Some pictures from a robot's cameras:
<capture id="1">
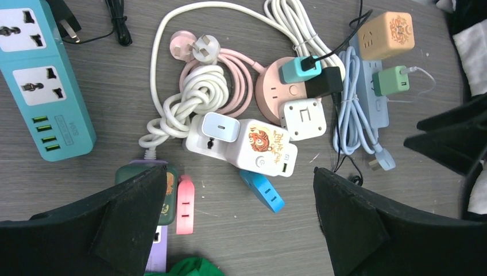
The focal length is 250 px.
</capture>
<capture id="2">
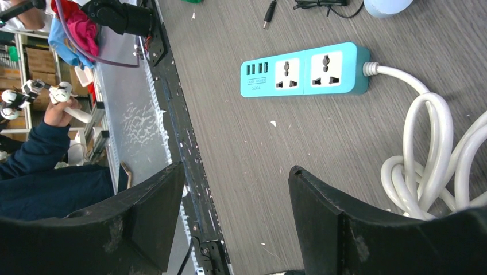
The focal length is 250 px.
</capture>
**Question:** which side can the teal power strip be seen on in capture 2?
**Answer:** right

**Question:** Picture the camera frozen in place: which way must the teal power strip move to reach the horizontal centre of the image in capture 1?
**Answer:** right

